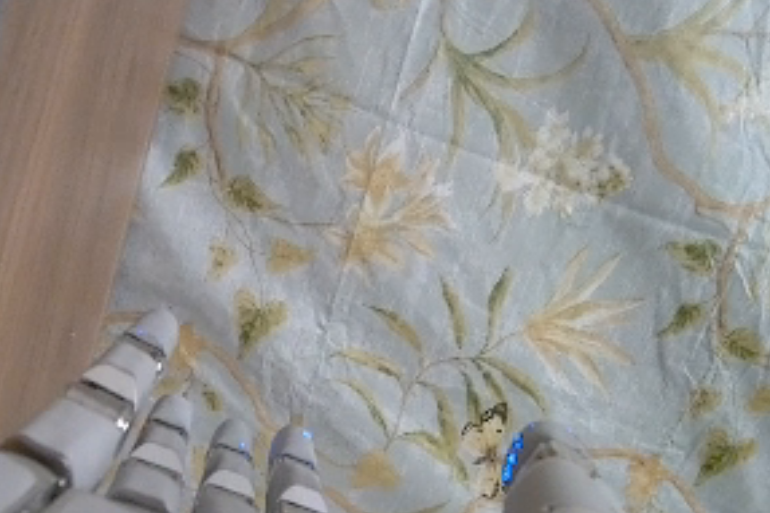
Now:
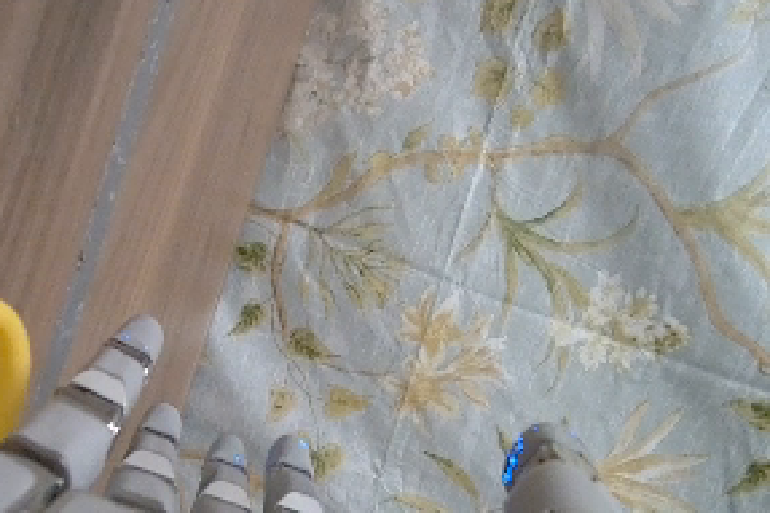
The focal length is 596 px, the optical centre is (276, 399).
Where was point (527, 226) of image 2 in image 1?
[475, 60]
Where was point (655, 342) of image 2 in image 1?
[599, 185]
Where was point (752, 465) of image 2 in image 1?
[681, 307]
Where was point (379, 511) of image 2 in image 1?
[325, 367]
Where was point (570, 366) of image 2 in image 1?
[514, 212]
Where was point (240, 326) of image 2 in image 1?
[174, 175]
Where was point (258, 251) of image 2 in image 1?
[191, 89]
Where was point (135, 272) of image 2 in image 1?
[45, 81]
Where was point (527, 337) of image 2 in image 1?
[473, 181]
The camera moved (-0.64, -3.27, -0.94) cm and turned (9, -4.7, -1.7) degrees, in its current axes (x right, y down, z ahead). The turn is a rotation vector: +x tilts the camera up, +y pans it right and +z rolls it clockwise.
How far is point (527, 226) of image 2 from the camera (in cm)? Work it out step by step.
Match in image 1: (475, 60)
Lens distortion: small, but non-square pixels can throw off triangulation
Depth by eye: about 49.2 cm
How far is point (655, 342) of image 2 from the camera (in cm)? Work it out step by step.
Match in image 1: (599, 185)
Lens distortion: small, but non-square pixels can throw off triangulation
Depth by eye: about 48.8 cm
